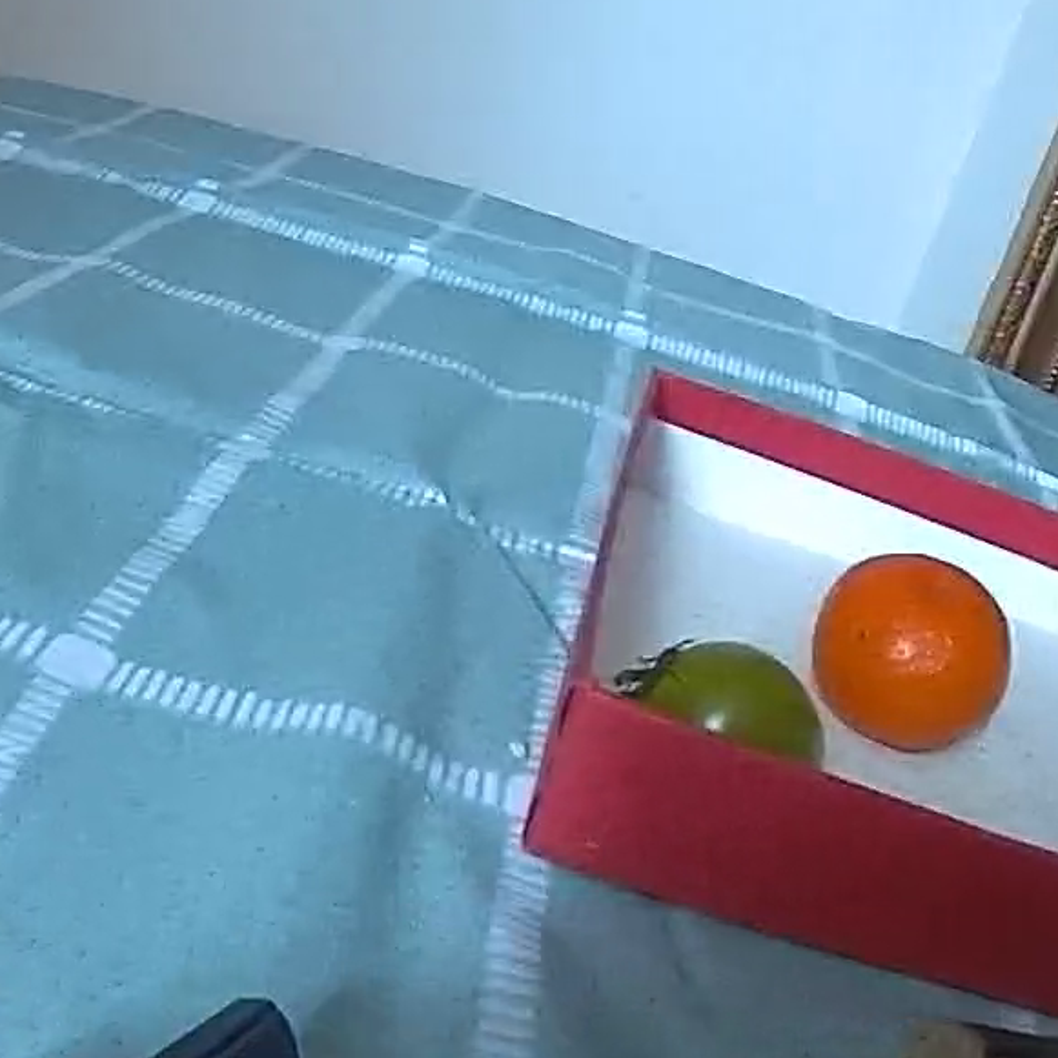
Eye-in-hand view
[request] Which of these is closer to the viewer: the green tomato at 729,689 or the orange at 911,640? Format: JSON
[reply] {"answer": "green tomato"}
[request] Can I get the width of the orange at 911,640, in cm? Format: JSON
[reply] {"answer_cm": 4.3}
